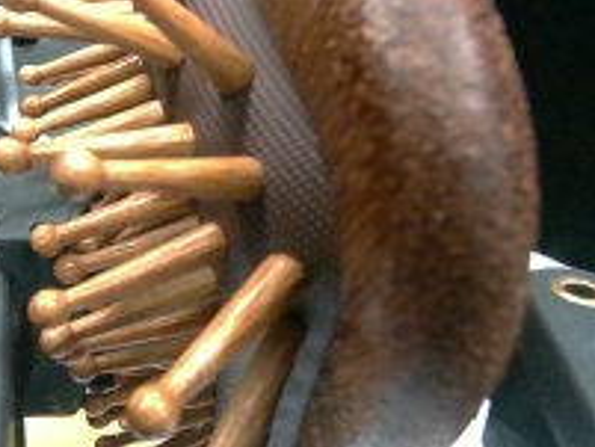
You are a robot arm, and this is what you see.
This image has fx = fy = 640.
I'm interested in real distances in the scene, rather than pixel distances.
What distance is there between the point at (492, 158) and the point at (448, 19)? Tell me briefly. Around 0.012 m.
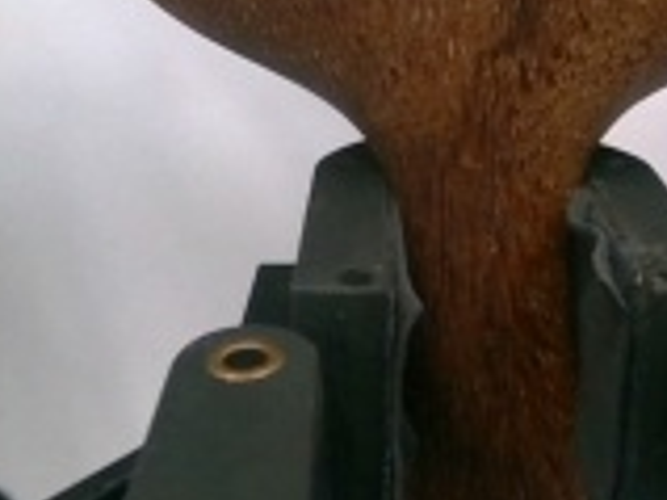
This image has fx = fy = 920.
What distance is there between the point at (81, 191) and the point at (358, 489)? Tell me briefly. Around 0.233 m.
